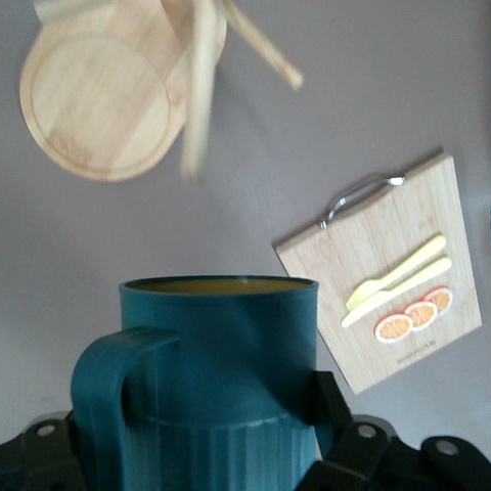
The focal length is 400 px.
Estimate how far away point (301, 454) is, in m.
0.139
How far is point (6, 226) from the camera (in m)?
0.399
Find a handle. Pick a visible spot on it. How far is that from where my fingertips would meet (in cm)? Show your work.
Where the fingertips would meet: at (217, 399), depth ≈ 16.4 cm
Handle: at (378, 183), depth ≈ 47.9 cm
Forward = object depth − fingertip depth = 47.9 − 16.4 = 31.5 cm
Right of the fingertips ≈ 17.6 cm
Down from the fingertips ≈ -14.3 cm
Total distance = √(forward² + right² + down²) = √(31.5² + 17.6² + (-14.3)²) = 38.8 cm
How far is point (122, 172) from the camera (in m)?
0.392
